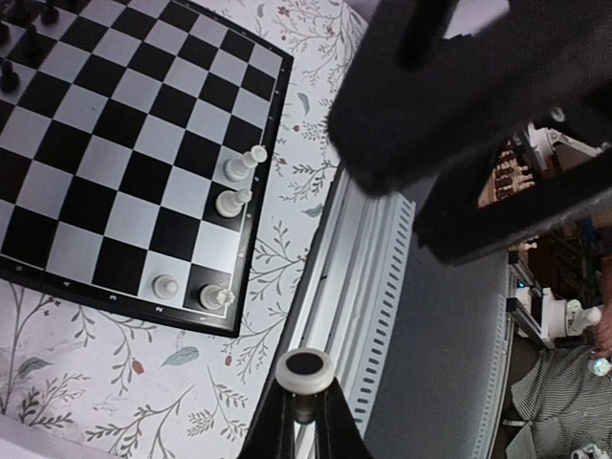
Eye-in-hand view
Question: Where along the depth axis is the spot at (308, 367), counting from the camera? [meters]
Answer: 0.079 m.

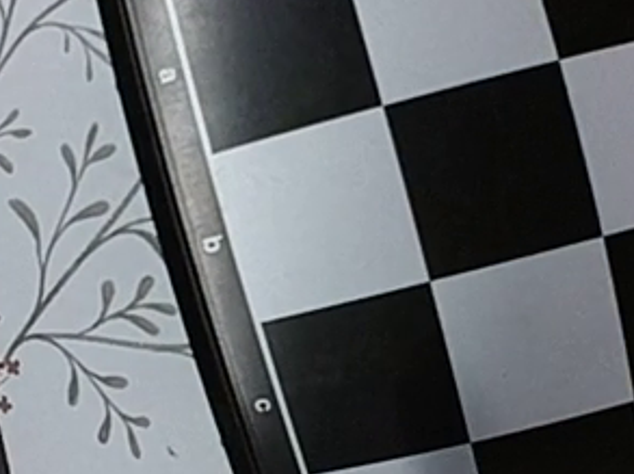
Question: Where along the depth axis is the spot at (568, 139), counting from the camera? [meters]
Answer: 0.121 m.

